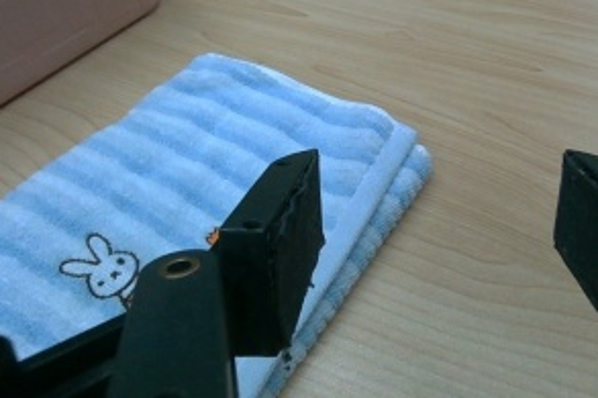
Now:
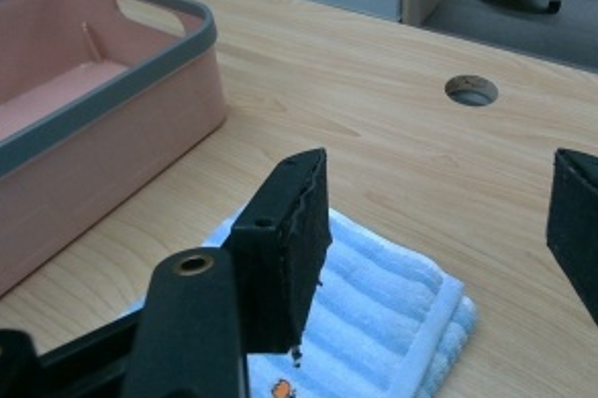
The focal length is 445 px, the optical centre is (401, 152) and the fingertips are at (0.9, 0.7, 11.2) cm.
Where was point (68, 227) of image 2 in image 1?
out of view
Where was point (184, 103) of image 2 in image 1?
out of view
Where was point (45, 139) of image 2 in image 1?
out of view
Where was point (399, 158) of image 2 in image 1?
[350, 34]
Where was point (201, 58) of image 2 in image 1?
out of view
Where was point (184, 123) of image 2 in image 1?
out of view
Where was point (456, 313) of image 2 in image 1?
[408, 159]
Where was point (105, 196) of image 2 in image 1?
[14, 70]
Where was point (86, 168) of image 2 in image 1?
out of view
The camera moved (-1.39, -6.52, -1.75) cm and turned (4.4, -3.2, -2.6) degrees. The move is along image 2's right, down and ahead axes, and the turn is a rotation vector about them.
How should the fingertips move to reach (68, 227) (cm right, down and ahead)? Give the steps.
Match in image 1: out of view, so can't triangulate
Depth by eye: about 26.8 cm
Right of the camera: about -20.3 cm
Down from the camera: about 4.6 cm
From the fingertips = (right, down, depth) - fingertips = (-20.3, 4.6, 26.8) - (0.9, 0.7, 11.2) = (-21.2, 3.9, 15.6) cm
Between the fingers? no
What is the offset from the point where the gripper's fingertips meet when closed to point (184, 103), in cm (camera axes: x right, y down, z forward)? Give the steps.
Match in image 1: out of view, so can't triangulate
Depth by eye: about 31.3 cm
Right of the camera = (x - centre x) * depth / focal length = (184 - 401) * 31.3 / 445 = -15.3 cm
Down from the camera = (y - centre y) * depth / focal length = (103 - 152) * 31.3 / 445 = -3.4 cm
From the fingertips = (right, down, depth) - fingertips = (-15.3, -3.4, 31.3) - (0.9, 0.7, 11.2) = (-16.2, -4.1, 20.1) cm
Between the fingers? no
